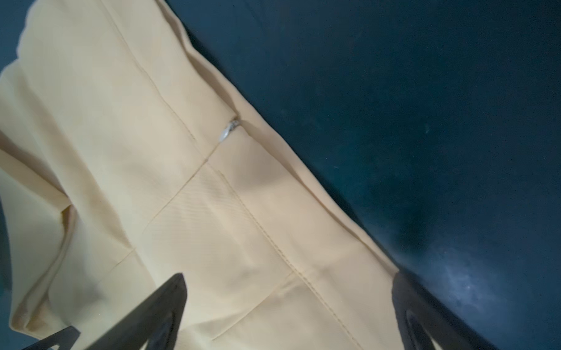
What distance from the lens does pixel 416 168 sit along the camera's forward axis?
10.3 centimetres

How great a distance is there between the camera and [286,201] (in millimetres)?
133

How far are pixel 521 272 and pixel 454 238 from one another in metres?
0.029

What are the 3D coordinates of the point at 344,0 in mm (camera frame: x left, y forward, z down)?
(-33, 103, -85)

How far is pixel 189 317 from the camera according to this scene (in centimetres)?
18.4

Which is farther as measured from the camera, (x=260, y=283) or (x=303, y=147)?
(x=260, y=283)

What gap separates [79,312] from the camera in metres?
0.249

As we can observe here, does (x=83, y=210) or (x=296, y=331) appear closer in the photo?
(x=296, y=331)

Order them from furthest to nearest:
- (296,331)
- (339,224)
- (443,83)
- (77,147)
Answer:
(77,147), (296,331), (339,224), (443,83)

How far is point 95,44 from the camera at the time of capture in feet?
0.575

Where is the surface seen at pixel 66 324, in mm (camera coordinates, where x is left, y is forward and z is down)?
(247, 256, 162)

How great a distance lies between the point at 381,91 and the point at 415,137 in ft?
0.090

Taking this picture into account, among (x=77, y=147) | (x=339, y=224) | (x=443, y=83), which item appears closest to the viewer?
(x=443, y=83)

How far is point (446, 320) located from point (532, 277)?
0.220 ft

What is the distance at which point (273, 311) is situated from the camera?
5.91 inches

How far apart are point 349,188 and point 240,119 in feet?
0.262

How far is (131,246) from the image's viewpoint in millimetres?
198

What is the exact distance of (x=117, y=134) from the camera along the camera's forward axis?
7.10 inches

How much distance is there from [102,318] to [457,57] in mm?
360

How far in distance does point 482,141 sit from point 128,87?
0.232 meters

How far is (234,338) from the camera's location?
0.168 meters

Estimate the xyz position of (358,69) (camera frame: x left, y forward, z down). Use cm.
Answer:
(-4.1, 10.6, -5.2)

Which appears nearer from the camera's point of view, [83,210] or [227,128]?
[227,128]
